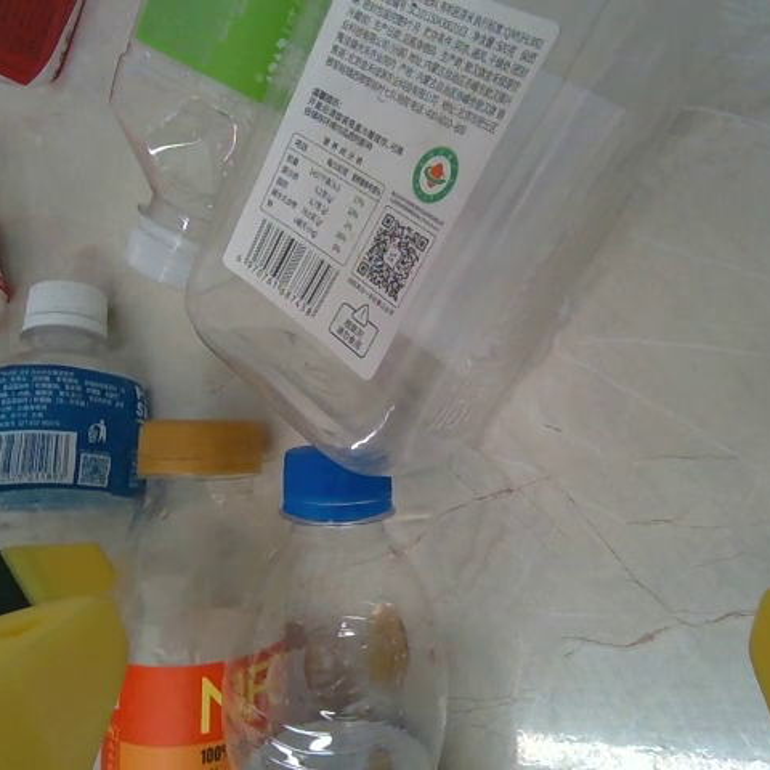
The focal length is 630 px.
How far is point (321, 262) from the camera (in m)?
0.157
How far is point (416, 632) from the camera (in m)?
0.193
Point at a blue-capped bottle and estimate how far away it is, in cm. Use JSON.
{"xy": [334, 682], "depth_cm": 17.9}
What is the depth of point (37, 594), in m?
0.184
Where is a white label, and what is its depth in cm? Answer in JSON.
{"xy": [413, 87], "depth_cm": 14.2}
